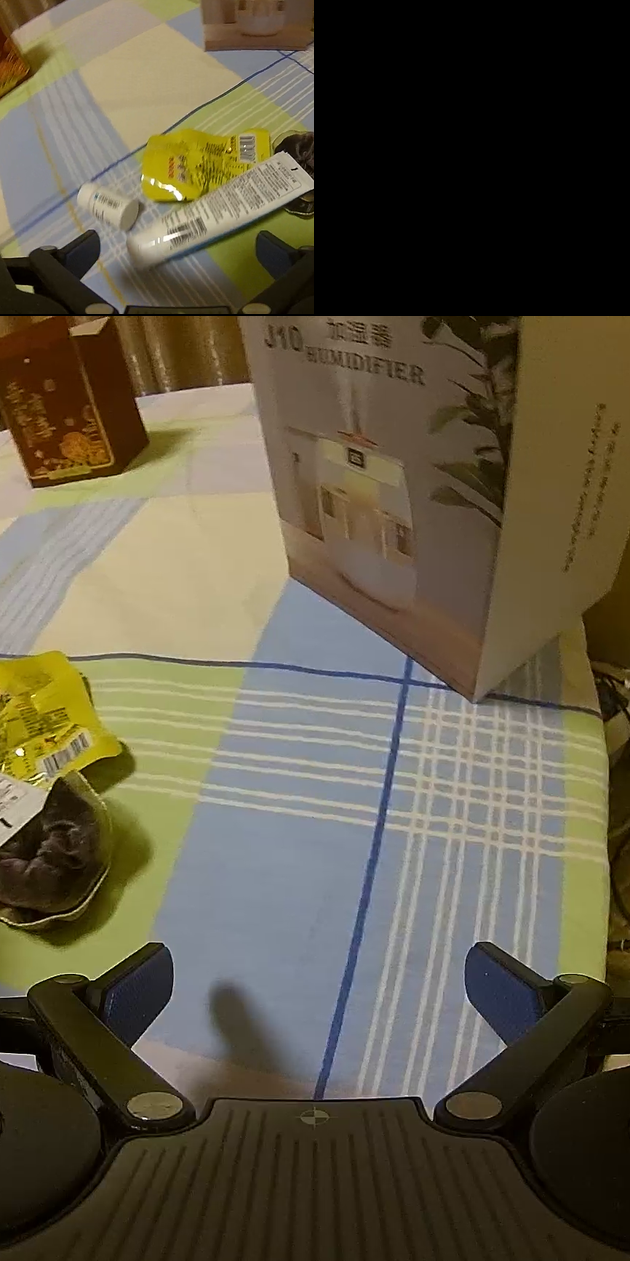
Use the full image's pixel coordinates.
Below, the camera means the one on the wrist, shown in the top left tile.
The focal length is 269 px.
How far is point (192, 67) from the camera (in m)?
0.288
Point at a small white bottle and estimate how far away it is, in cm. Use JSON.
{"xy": [108, 206], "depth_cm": 19.1}
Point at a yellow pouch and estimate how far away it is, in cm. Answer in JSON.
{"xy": [198, 163], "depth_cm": 20.8}
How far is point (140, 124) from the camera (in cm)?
25.7
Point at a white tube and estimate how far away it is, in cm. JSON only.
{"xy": [220, 209], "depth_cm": 17.2}
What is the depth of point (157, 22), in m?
0.349
